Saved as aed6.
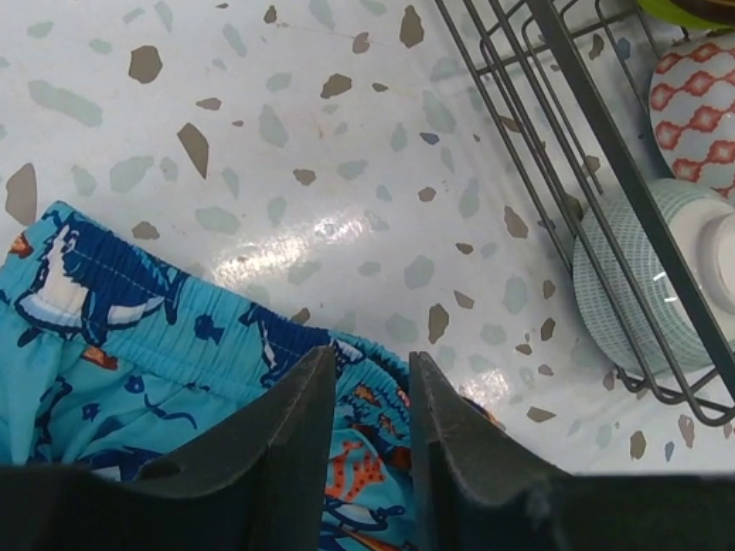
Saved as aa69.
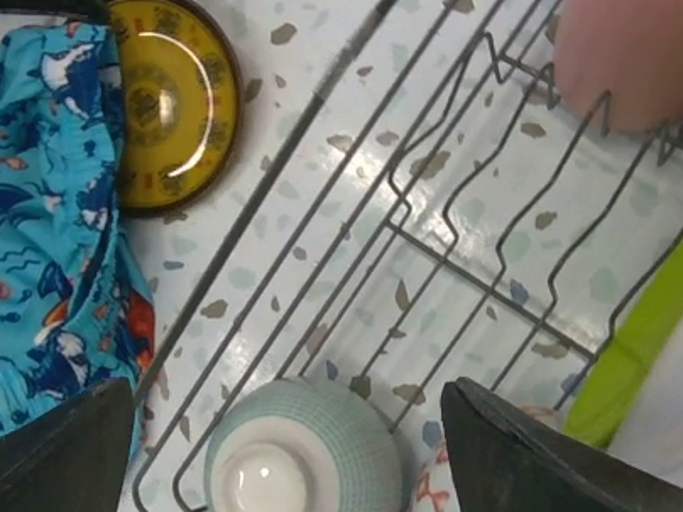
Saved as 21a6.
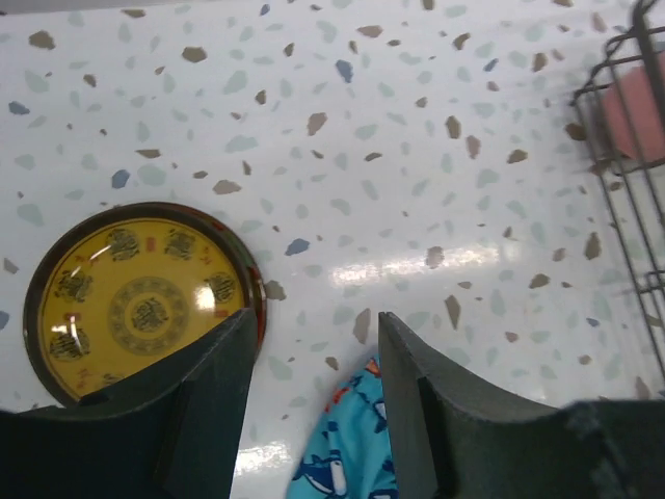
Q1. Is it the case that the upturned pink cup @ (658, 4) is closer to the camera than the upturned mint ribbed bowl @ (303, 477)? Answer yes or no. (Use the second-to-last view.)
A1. yes

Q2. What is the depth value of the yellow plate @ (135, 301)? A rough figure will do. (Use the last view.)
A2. 11 in

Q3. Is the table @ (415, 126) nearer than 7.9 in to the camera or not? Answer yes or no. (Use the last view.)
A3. no

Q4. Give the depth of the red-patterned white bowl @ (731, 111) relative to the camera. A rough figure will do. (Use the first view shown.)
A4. 11 in

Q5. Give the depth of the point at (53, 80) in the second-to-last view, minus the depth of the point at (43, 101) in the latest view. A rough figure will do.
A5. 5 in

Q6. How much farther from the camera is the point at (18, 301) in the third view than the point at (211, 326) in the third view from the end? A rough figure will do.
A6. 3 in

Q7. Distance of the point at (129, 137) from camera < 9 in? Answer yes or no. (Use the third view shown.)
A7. no

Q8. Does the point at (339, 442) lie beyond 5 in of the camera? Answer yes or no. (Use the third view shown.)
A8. yes

